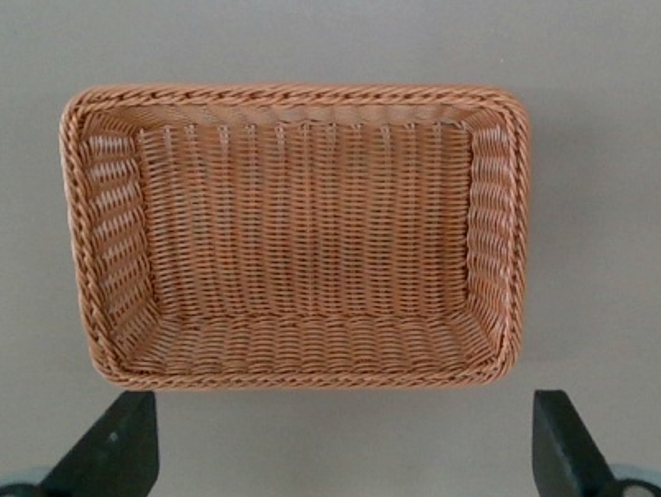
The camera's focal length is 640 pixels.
How far to the left or right of where the gripper is pointing is the brown basket at (293,239)? No need to be exact. 69 millimeters to the left.
Would the hand remain short of the brown basket at (293,239) following a 760 millimeters forward move along its axis? No.
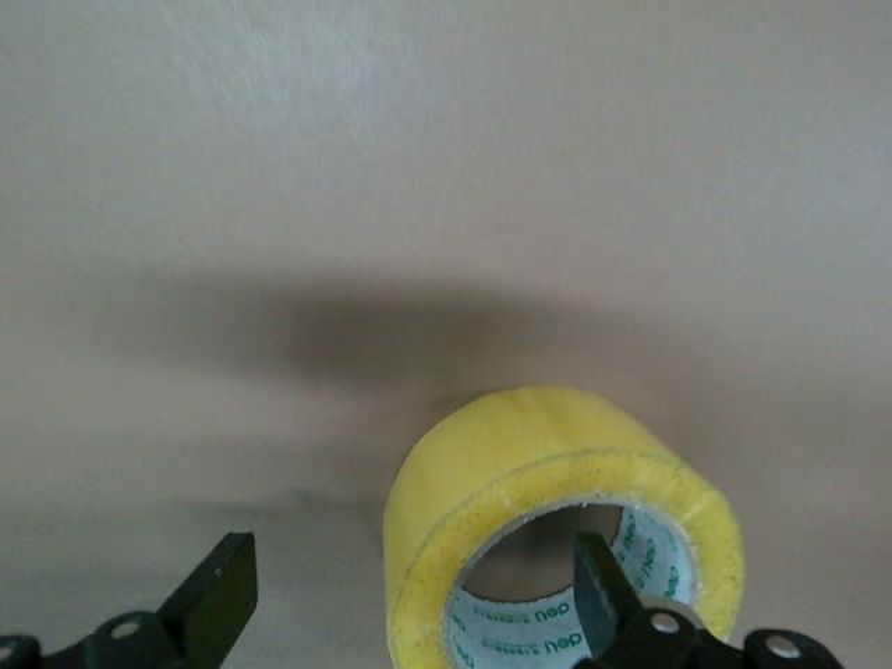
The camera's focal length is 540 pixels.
How far to the left or right of where the gripper is pointing is the tape at (537,488)? No need to be exact. 32 millimeters to the right.
